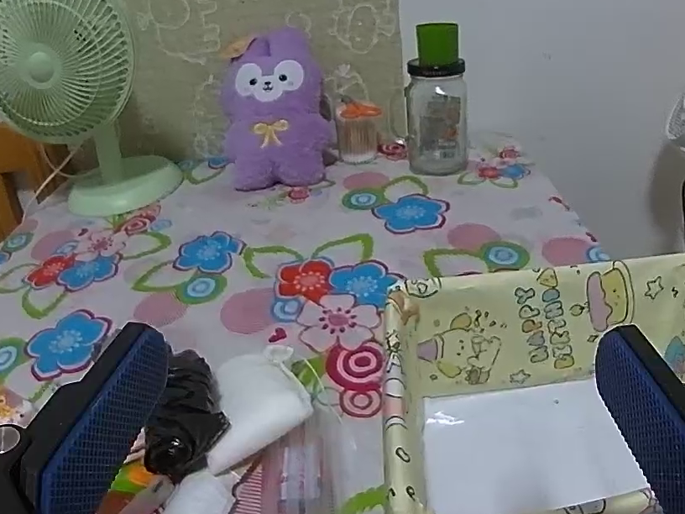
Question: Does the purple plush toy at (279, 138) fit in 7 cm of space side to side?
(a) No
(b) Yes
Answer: (a) No

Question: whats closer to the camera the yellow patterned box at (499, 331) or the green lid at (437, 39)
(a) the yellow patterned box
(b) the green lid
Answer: (a) the yellow patterned box

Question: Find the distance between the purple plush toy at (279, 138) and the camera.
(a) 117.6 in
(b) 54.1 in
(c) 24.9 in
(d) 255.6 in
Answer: (c) 24.9 in

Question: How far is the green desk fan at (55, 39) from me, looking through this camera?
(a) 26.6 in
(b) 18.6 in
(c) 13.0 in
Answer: (b) 18.6 in

